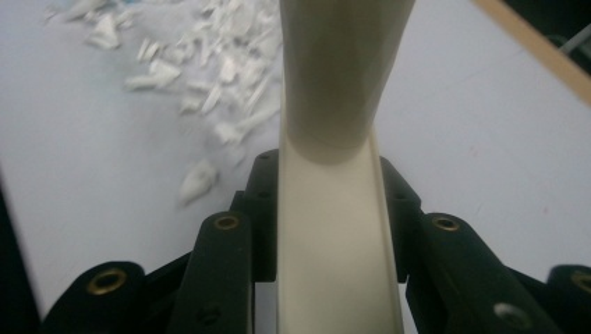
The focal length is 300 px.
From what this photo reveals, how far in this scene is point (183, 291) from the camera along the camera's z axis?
2.09 inches

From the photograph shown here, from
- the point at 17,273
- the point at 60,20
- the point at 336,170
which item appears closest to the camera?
the point at 336,170

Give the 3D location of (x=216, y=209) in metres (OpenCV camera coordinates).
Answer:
(-0.050, 0.027, 0.194)

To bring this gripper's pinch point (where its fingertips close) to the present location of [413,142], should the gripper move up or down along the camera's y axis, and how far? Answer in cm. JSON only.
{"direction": "up", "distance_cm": 2.7}

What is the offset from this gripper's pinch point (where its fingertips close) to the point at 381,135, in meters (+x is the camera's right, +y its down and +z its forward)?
(0.062, -0.032, 0.138)

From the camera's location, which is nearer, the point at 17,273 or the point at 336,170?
the point at 336,170

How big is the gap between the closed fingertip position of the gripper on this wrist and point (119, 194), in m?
0.138

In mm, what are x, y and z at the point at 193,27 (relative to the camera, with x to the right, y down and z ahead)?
(-88, -121, 260)

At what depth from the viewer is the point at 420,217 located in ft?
0.244

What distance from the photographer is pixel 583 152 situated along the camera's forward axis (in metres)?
0.295

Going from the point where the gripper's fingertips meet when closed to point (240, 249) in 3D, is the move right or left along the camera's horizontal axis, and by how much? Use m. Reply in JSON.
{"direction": "left", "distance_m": 0.020}

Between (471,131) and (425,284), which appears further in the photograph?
(471,131)

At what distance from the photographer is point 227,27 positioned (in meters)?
0.268

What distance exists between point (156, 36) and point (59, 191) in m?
0.142

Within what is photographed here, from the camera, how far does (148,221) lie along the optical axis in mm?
181

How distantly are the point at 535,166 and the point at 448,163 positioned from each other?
94 millimetres

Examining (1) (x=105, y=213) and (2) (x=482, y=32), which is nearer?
(1) (x=105, y=213)

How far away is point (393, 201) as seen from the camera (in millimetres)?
82

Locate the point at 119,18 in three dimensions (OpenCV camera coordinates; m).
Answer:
(-0.145, -0.122, 0.248)

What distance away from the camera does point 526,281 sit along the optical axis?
6.3 cm

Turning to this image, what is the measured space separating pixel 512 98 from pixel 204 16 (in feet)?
1.033

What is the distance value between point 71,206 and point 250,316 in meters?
0.177

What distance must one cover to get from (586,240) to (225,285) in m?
0.319

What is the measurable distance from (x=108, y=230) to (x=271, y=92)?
0.491ft

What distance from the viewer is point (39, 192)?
0.579ft

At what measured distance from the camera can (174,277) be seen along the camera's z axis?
0.068 metres

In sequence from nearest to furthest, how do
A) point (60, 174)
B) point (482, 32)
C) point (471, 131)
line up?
point (60, 174) → point (471, 131) → point (482, 32)
